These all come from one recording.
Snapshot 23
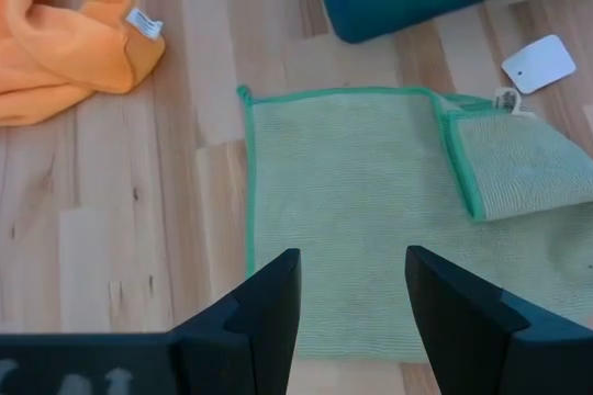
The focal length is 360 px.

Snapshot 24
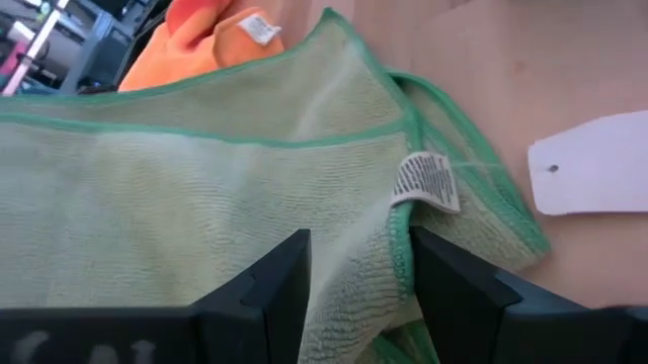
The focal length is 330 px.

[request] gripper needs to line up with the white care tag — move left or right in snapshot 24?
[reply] right
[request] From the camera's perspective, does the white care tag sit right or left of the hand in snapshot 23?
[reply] right
